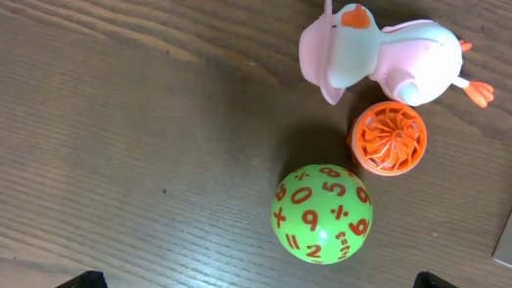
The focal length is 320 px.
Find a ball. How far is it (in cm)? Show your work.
Pixel: (321, 218)
Edge pixels: (272, 214), (372, 214)
Size in pixels = 372 - 272 = 100 px
Physical size: about 6.0 cm
Distance from the camera = focal length * physical size / size in pixels = 320 * 6.0 / 100 = 19.2 cm
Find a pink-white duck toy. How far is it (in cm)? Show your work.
Pixel: (405, 55)
Edge pixels: (299, 51), (461, 55)
Size in pixels = sqrt((461 - 299)^2 + (55 - 51)^2) = 162 px
Physical size: about 10.0 cm
Distance from the camera = focal length * physical size / size in pixels = 320 * 10.0 / 162 = 19.8 cm
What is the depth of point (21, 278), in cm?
25.4
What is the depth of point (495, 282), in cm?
24.6
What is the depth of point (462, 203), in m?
0.24
